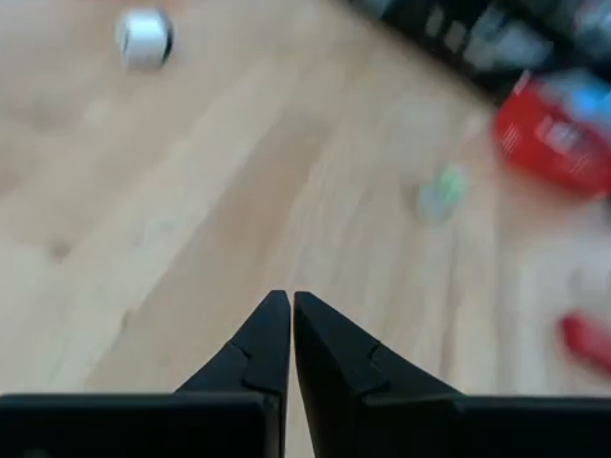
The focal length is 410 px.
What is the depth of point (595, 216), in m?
0.511
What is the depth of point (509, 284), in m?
0.360
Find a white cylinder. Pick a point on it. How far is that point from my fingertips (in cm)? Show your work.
Where the fingertips would meet: pixel (289, 305), depth ≈ 11.0 cm
White cylinder: pixel (144, 37), depth ≈ 30.1 cm
Forward = object depth − fingertip depth = 30.1 − 11.0 = 19.1 cm
Right of the fingertips ≈ -8.9 cm
Down from the fingertips ≈ -16.3 cm
Total distance = √(forward² + right² + down²) = √(19.1² + (-8.9)² + (-16.3)²) = 26.6 cm
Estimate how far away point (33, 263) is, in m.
0.206
